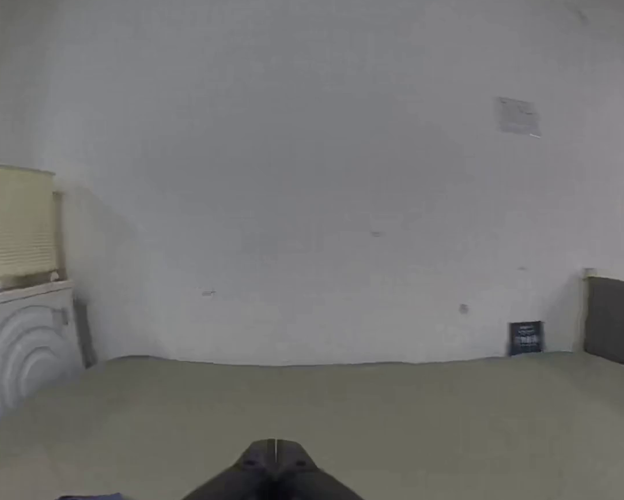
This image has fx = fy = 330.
- As seen in the photo, which lies farther from the camera: the spot at column 541, row 388 or the spot at column 215, row 23?
- My answer is the spot at column 215, row 23.
- Looking at this photo, what's the depth of the spot at column 295, row 278, in inches?
- Approximately 46.8 inches.
- What distance separates the spot at column 215, row 23 from the spot at column 520, row 179, in inches?
- Roughly 56.5 inches.
- What distance is the spot at column 123, row 127 from the camera at, in inches?
- Maybe 48.5 inches.
- Depth reading at the spot at column 317, row 117, in inches?
- I'd estimate 47.3 inches.
